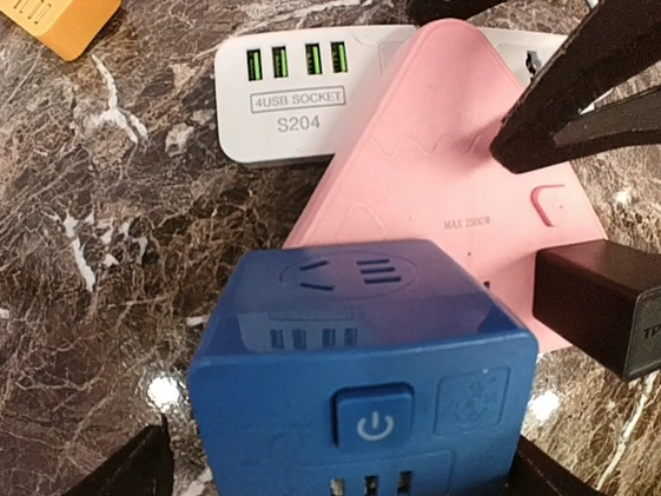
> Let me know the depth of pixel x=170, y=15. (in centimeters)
Depth: 18.4 centimeters.
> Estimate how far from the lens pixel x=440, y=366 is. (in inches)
Pixel x=440, y=366 sits about 2.4 inches away.
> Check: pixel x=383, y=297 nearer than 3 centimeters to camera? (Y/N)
N
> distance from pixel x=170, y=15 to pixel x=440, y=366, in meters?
It's about 0.217 meters.
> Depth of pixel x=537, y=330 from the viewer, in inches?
Looks like 5.0 inches.
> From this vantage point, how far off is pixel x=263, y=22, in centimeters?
Approximately 18.3 centimeters.
